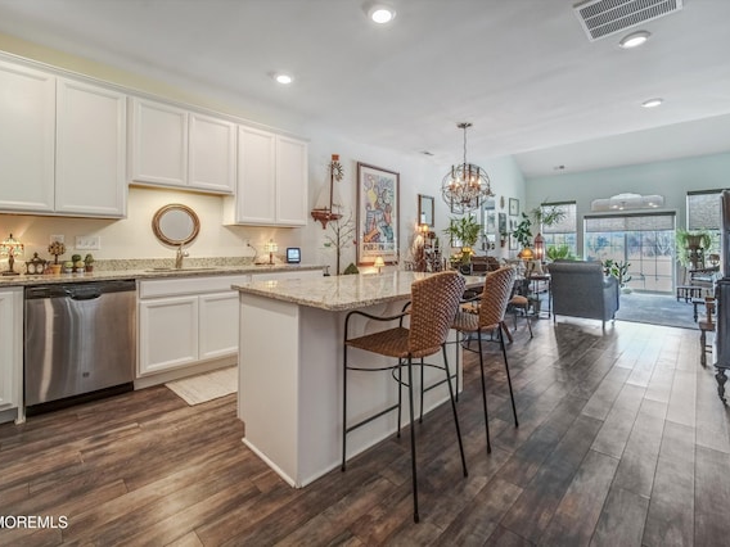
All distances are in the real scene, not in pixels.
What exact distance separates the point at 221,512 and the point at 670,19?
4086 millimetres

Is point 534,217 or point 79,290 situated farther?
point 534,217

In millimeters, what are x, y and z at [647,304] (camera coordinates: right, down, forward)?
(5471, 613, 7182)

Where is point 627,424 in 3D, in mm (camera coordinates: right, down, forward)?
(1738, 1003, 2444)

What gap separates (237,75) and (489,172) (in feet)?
21.7

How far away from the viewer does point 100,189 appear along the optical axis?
2.86m

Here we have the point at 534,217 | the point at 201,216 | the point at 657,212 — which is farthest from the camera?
the point at 534,217

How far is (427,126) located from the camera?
4769 millimetres

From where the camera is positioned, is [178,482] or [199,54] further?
[199,54]

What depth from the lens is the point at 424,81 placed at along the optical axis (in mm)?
3466

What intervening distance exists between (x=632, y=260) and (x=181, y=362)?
1004 cm

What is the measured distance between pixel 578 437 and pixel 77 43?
15.2 ft

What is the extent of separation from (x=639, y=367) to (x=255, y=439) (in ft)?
11.9

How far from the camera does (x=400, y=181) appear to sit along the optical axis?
612 cm

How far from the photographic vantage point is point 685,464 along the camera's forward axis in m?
2.00

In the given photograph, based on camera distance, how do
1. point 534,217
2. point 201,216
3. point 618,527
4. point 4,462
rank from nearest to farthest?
point 618,527 → point 4,462 → point 201,216 → point 534,217

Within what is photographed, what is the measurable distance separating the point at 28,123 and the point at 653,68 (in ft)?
16.9

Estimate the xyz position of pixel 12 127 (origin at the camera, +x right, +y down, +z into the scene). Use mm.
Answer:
(-2534, -1045, 2466)

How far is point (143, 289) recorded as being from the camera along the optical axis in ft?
9.32

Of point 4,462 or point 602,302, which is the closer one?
point 4,462

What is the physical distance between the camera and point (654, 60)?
315 cm

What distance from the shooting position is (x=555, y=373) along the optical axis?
3.41 meters

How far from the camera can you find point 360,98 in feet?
12.6
